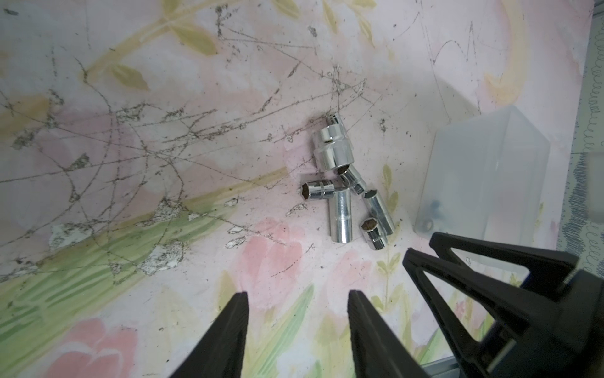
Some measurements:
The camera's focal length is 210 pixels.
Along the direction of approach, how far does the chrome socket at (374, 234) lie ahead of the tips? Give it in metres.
0.104 metres along the approach axis.
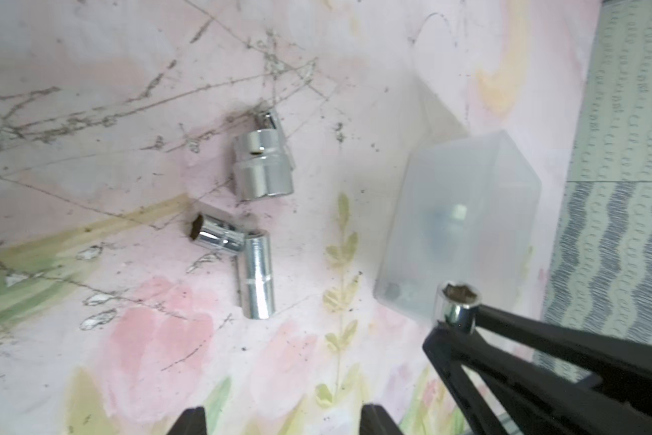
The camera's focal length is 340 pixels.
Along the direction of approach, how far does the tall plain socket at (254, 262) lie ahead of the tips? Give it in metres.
0.101 metres along the approach axis.
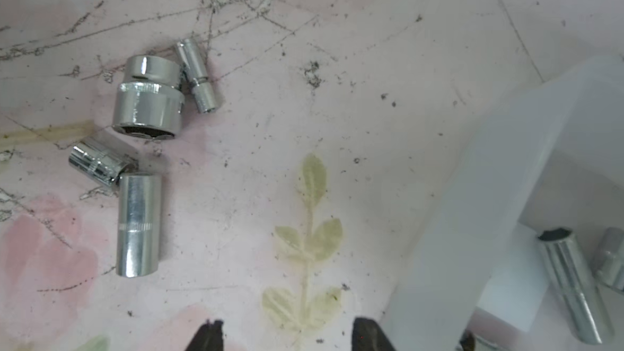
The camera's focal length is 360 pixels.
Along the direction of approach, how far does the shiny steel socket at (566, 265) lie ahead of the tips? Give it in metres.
0.063 metres along the approach axis.
